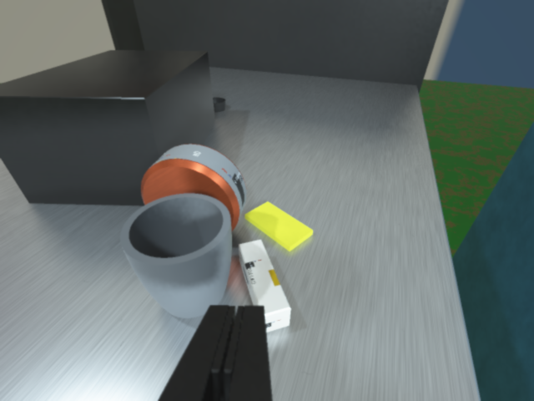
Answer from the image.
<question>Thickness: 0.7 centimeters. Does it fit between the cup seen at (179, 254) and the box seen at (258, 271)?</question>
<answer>yes</answer>
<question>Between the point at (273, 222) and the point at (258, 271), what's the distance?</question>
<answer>7.5 centimeters</answer>
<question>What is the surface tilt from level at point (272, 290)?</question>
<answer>0 deg</answer>
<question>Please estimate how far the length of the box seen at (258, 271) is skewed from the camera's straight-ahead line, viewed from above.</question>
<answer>18 deg</answer>
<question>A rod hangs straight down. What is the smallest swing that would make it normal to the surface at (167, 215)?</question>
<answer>88 deg</answer>
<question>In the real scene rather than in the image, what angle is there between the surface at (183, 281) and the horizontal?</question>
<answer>87 deg</answer>
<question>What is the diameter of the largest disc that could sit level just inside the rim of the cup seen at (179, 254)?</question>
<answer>5.7 centimeters</answer>
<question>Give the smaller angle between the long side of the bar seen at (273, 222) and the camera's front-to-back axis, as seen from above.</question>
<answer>43 deg</answer>
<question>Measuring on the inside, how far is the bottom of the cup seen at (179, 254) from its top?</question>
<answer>6.4 centimeters</answer>
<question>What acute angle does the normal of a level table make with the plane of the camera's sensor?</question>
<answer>36 deg</answer>
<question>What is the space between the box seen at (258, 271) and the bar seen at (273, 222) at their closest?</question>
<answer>2.2 centimeters</answer>
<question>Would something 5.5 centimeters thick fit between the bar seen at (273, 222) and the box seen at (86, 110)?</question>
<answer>yes</answer>
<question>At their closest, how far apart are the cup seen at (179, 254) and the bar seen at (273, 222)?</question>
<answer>5.6 centimeters</answer>
